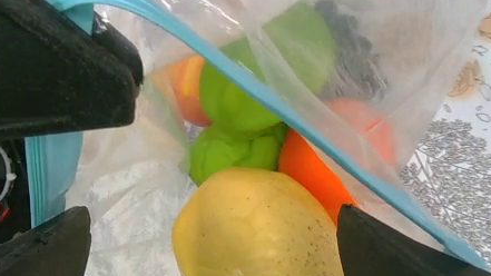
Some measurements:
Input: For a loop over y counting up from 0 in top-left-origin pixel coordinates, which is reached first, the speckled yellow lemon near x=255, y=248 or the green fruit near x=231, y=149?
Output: The green fruit
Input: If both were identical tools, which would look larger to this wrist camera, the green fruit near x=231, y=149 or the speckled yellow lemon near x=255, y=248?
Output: The speckled yellow lemon
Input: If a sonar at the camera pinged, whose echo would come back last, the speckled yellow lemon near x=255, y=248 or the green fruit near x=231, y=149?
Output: The green fruit
